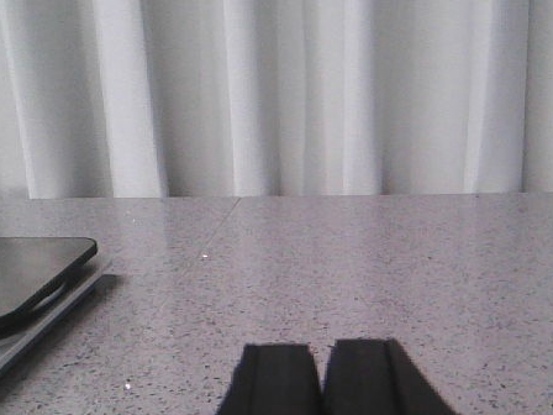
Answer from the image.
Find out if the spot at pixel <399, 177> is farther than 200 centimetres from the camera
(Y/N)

N

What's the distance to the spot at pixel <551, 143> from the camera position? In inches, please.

27.2 inches

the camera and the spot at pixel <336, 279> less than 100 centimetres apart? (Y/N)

Y

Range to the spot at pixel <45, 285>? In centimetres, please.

39.2 centimetres

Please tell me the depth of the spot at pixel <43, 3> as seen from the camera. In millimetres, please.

716 millimetres

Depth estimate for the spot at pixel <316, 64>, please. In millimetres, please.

697 millimetres

